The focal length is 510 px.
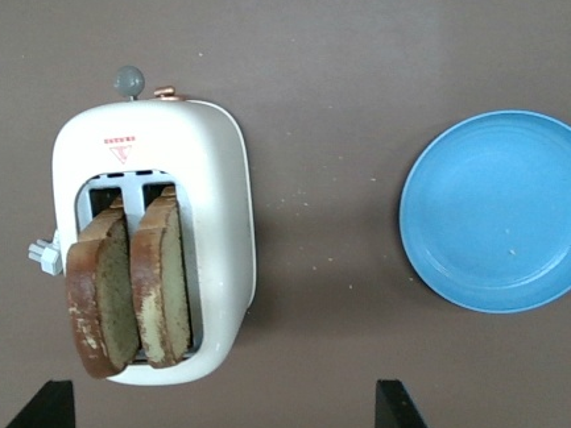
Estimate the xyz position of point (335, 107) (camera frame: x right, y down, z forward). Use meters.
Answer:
(0.050, -0.107, 0.512)

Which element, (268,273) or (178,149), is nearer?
(178,149)

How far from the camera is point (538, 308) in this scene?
21.29 inches

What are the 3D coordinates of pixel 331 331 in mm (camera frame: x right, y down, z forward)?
(49, 126, 555)

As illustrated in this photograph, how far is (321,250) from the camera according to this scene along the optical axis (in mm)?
540

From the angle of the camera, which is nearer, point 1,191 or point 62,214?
point 62,214

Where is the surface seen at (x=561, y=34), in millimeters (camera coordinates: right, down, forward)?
(262, -171, 491)

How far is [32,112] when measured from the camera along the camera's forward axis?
527mm

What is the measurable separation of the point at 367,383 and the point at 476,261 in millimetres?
176

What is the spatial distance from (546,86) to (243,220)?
320mm

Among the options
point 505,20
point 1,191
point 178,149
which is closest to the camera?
point 178,149

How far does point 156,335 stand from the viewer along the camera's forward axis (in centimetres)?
31.9

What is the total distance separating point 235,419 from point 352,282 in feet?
0.681

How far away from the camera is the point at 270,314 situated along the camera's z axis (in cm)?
55.5

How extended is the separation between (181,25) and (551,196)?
1.327 ft

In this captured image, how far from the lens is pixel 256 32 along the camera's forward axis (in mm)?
502

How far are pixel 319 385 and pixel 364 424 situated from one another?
0.219 feet

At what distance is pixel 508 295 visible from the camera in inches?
20.68

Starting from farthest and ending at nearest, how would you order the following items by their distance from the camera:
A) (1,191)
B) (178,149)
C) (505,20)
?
1. (1,191)
2. (505,20)
3. (178,149)

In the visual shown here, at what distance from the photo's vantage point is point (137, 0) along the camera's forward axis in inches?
19.74

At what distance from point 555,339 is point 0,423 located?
634mm

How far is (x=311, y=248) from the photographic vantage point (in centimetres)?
54.0
